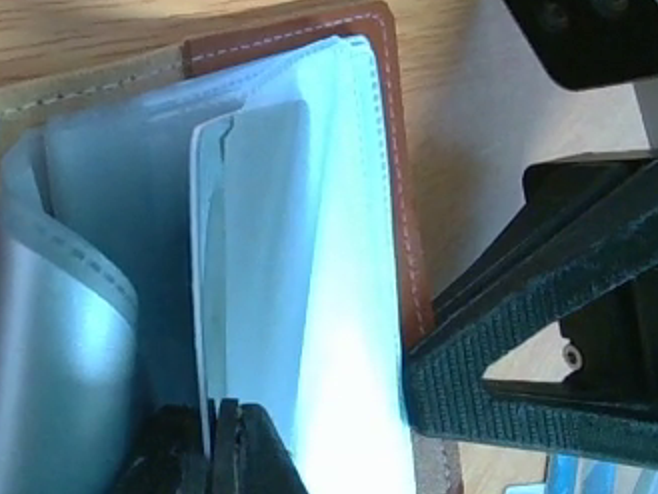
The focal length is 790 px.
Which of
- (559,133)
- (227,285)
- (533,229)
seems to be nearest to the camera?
(227,285)

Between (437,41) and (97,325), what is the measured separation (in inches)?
4.85

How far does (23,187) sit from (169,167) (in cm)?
2.1

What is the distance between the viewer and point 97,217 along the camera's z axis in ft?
0.30

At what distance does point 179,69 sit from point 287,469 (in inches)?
2.23

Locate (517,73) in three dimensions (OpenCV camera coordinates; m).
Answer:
(0.054, -0.051, 0.235)

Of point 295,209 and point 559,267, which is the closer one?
point 295,209

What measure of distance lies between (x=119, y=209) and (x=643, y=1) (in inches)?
5.21

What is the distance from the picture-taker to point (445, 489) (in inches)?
6.83

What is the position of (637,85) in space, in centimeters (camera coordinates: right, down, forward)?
(7.8, -4.2, 21.2)

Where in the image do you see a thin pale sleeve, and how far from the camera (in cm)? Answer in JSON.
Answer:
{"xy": [311, 281], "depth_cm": 13.3}

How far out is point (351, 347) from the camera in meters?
0.14

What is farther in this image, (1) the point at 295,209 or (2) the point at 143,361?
(1) the point at 295,209

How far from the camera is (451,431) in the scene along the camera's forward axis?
0.16 m

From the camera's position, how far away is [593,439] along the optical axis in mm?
167

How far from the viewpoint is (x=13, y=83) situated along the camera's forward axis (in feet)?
0.27

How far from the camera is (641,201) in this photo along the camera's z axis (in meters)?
0.17

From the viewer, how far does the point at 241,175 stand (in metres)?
0.11
